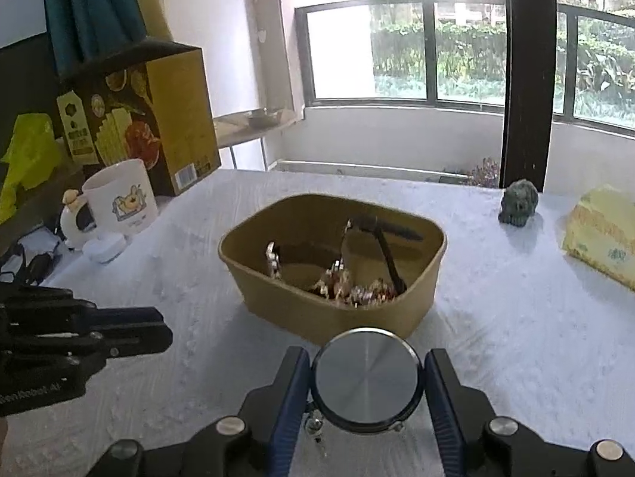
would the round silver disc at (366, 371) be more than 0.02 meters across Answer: yes
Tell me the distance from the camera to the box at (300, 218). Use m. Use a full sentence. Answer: Judging by eye, the box at (300, 218) is 0.34 meters from the camera.
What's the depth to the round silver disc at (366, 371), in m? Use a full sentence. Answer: The depth of the round silver disc at (366, 371) is 0.11 meters.
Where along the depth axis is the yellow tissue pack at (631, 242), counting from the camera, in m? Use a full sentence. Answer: The distance between the lens and the yellow tissue pack at (631, 242) is 0.25 meters.
